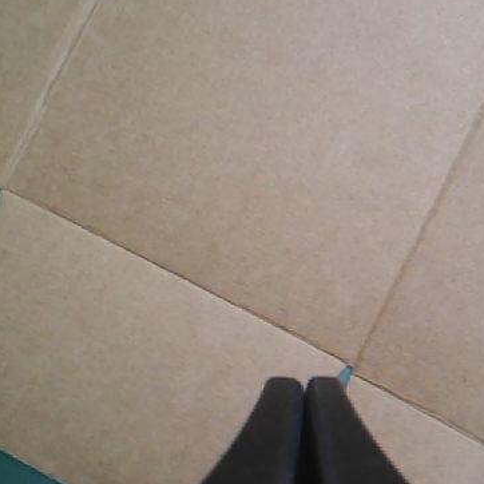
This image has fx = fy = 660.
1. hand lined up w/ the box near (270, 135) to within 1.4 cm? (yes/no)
no
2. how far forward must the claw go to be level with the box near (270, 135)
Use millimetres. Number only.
140
